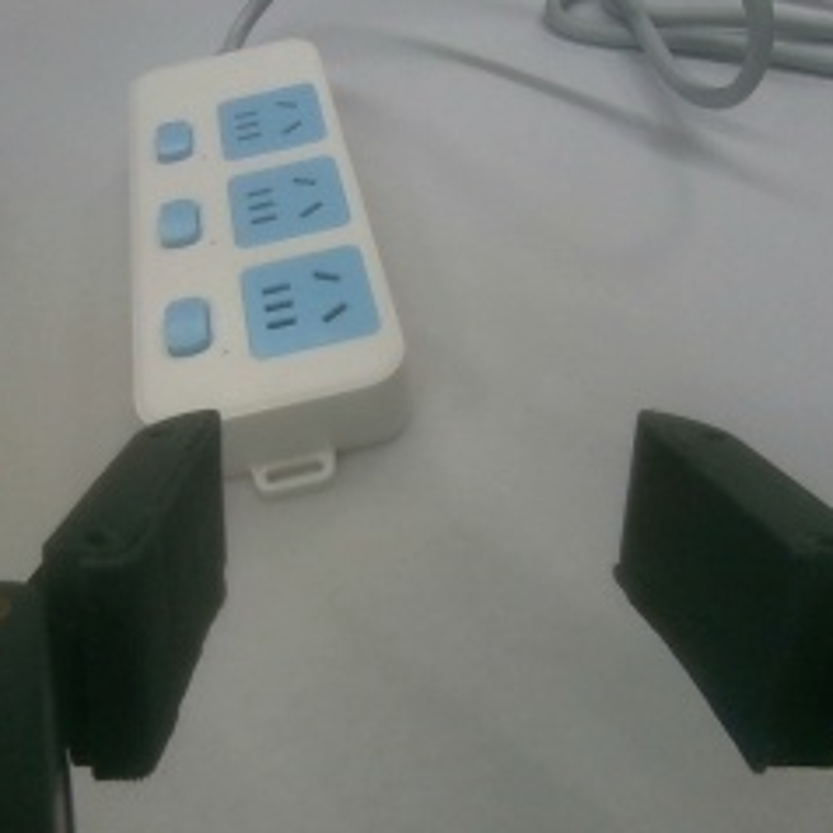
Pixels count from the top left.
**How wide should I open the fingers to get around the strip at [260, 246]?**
7.2 cm

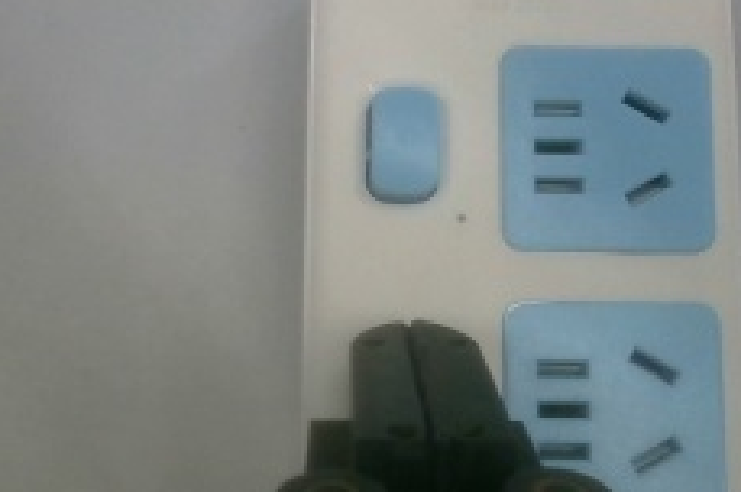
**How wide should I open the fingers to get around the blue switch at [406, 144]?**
1.2 cm

